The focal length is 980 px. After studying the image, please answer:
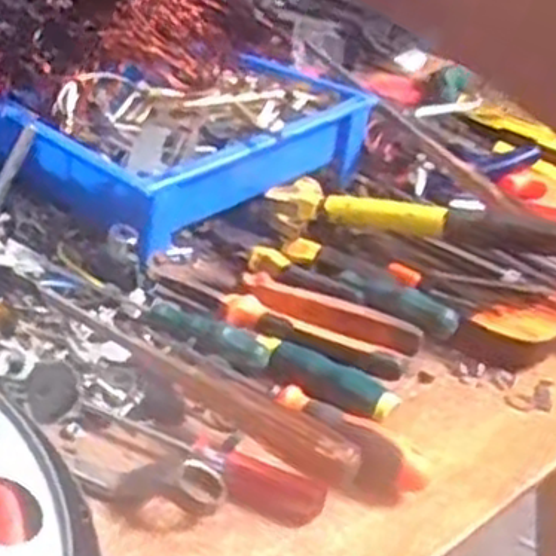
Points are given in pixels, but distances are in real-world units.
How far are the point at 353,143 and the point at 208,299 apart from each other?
1.011 feet

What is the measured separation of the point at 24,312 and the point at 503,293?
38.9 cm

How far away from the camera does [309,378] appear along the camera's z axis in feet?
2.186

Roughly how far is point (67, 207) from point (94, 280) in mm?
107

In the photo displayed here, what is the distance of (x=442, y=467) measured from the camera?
0.638 m

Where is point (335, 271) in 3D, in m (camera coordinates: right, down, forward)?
(0.043, -0.005, 0.770)

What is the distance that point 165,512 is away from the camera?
1.795 ft

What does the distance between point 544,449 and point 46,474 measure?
364mm

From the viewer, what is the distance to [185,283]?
2.342ft

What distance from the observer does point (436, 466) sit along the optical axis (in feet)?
2.082

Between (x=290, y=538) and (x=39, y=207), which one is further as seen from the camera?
(x=39, y=207)

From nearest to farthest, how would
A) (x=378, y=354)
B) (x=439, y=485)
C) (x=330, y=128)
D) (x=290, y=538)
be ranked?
(x=290, y=538) < (x=439, y=485) < (x=378, y=354) < (x=330, y=128)

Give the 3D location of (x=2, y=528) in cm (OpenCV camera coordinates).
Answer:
(-12.1, 11.1, 42.2)

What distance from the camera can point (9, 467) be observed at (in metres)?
0.451

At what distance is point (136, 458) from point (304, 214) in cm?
32.7

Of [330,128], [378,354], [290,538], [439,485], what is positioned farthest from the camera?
[330,128]

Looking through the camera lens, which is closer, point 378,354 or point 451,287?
point 378,354

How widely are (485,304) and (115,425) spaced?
1.088 feet

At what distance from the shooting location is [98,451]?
0.580 meters

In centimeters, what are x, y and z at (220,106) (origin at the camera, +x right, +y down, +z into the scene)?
(-5.0, -15.0, 85.3)

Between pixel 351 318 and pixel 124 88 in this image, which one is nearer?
pixel 351 318

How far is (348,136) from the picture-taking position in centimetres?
94.6

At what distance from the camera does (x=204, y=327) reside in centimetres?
67.6
